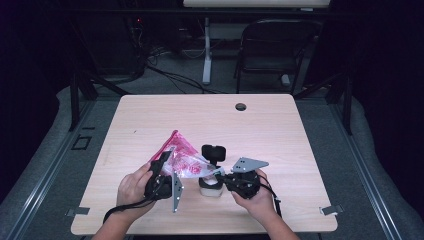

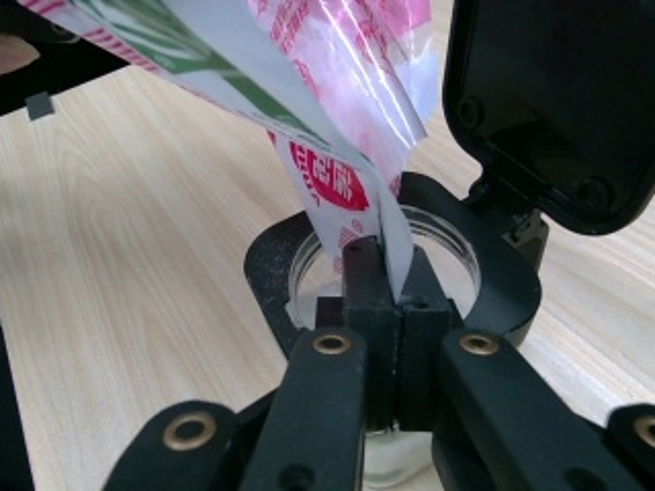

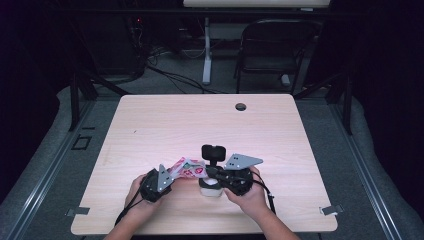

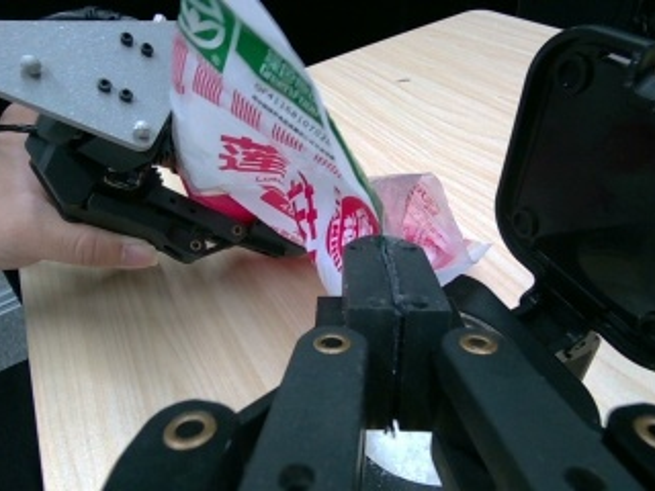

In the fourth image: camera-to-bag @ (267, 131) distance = 145mm
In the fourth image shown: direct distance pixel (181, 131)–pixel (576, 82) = 126mm
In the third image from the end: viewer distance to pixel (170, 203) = 298mm
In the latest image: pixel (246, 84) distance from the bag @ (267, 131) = 16mm
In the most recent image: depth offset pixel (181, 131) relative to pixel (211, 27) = 33mm
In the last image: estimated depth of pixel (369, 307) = 82mm
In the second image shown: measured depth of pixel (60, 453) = 197mm
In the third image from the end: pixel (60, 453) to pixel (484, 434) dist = 208mm
